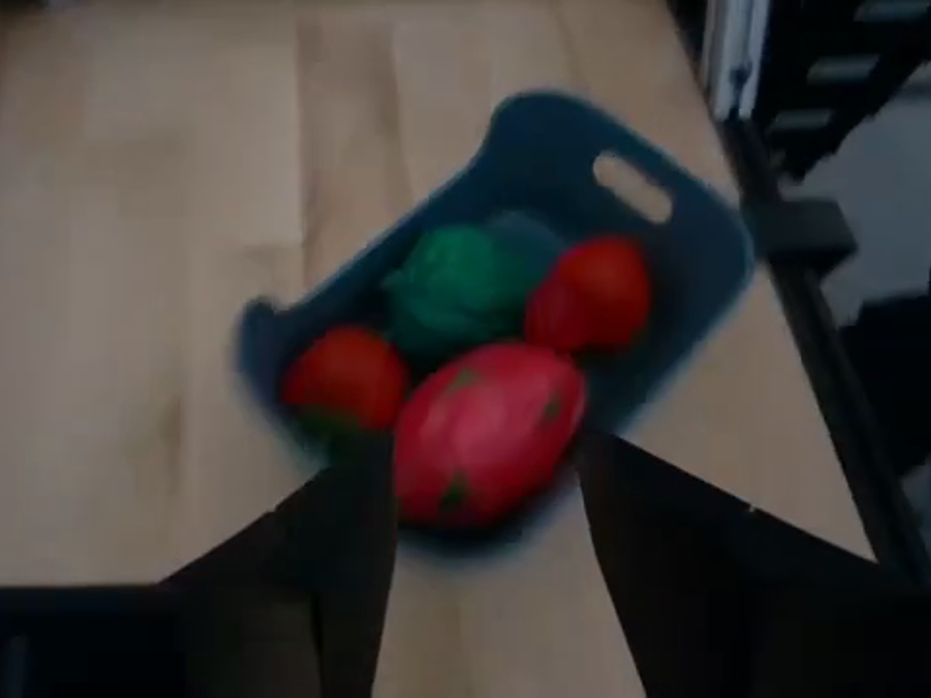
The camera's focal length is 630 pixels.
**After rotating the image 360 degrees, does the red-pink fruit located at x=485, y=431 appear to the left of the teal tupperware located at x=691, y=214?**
yes

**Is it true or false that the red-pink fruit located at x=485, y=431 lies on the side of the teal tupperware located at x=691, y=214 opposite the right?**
true

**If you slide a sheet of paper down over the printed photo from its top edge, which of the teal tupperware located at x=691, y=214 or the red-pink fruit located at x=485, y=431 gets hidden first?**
the teal tupperware

